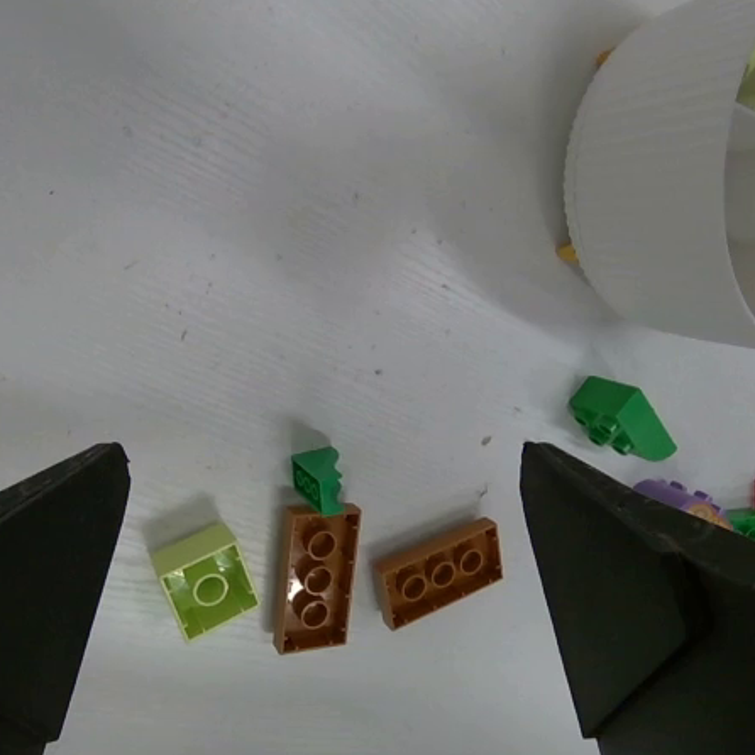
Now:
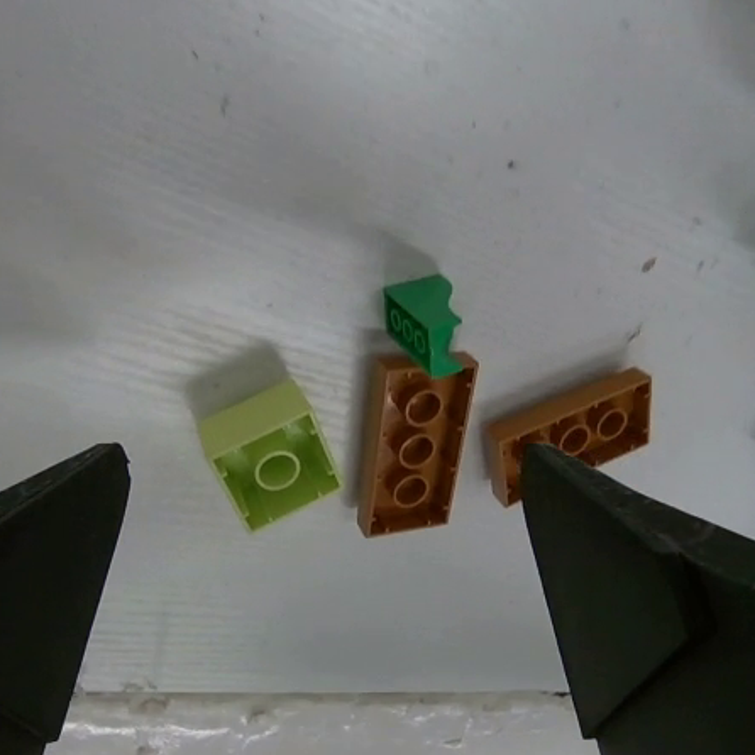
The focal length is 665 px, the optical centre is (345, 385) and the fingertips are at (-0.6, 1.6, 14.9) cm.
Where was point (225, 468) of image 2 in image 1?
[171, 586]
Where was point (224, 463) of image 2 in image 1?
[170, 582]
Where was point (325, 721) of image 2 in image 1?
out of view
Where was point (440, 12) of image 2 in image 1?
[322, 279]
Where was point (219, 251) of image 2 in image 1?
[173, 428]
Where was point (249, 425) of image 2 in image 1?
[189, 554]
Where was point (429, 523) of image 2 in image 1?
[330, 643]
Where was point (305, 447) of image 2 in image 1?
[231, 572]
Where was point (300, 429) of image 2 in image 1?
[227, 557]
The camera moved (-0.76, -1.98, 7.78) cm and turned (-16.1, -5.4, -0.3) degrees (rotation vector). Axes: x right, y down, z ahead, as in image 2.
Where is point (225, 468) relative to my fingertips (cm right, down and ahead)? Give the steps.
Same point in image 1: (171, 586)
Lens distortion: small
Without the rotation = (171, 586) rotated by (16.1, 5.4, 0.3) degrees = (242, 391)
Disparity in y = 391 - 468 = -77 px
Pixels from centre = 391 - 385 = 6 px
Depth = (focal length * move down - pixels from centre * move ahead) / disparity = (665 * (-1.98) - 6 * 7.78) / (-77) = (-1316.7 - 46.68) / (-77) = -1363.38 / (-77) = 17.7 cm
Right of the camera = (x - centre x) * depth / focal length = (225 - 345) * 17.7 / 665 = -3.2 cm
Down from the camera = (y - centre y) * depth / focal length = (468 - 385) * 17.7 / 665 = 2.2 cm
From the fingertips = (right, down, depth) - fingertips = (-3.2, 2.2, 17.7) - (-0.6, 1.6, 14.9) = (-2.6, 0.6, 2.8) cm
Between the fingers? no
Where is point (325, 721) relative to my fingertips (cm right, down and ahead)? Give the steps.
Same point in image 1: out of view, so can't triangulate
Depth by eye ≈ 28.0 cm
Right of the camera ≈ -0.8 cm
Down from the camera ≈ 14.3 cm
From the fingertips = (right, down, depth) - fingertips = (-0.8, 14.3, 28.0) - (-0.6, 1.6, 14.9) = (-0.2, 12.7, 13.1) cm
Between the fingers? no
